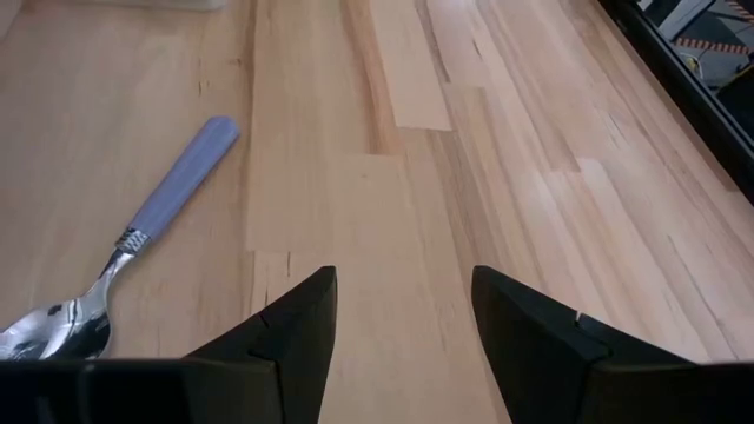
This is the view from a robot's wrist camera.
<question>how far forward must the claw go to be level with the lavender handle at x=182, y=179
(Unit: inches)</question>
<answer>3.5 inches.</answer>
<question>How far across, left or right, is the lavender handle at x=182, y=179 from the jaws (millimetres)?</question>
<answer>108 millimetres to the left.</answer>
